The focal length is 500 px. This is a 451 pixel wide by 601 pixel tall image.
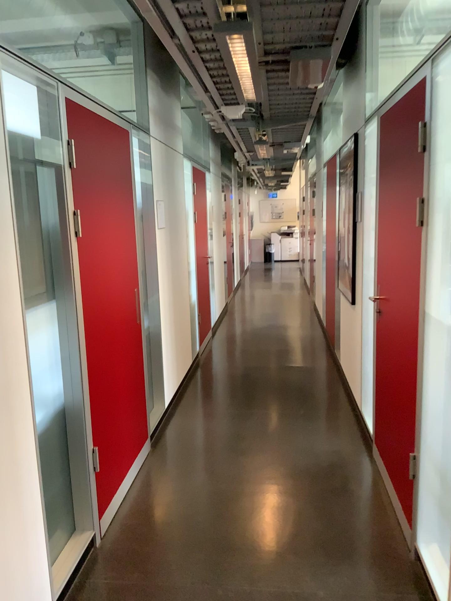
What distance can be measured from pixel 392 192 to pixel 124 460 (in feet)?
6.95

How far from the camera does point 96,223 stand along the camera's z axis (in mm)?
2541

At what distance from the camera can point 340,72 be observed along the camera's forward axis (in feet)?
13.4

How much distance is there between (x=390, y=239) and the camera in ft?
8.65

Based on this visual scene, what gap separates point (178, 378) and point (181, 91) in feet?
8.47

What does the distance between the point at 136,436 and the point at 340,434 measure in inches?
57.5

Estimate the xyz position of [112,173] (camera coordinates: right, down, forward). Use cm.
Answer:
(-63, -67, 279)

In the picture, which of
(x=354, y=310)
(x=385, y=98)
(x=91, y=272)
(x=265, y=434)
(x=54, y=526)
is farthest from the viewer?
(x=354, y=310)

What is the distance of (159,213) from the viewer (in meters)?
3.87

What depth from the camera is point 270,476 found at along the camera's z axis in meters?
3.02

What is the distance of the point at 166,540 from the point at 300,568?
665 millimetres

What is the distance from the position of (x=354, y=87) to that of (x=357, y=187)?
35.1 inches

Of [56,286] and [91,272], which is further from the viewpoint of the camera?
[91,272]

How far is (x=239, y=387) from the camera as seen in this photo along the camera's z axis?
15.2 feet

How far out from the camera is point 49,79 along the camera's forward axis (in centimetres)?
201

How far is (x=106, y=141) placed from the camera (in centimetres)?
266

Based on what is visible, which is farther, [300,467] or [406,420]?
[300,467]

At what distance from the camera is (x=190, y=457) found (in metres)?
3.30

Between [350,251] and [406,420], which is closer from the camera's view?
[406,420]

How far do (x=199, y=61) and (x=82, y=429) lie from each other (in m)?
1.83

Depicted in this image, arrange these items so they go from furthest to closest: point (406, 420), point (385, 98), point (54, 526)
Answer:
point (385, 98)
point (406, 420)
point (54, 526)

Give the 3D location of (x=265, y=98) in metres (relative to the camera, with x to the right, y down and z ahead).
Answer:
(0.26, -1.26, 3.22)

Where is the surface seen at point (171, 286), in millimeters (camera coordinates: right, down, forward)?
(-447, -63, 4207)
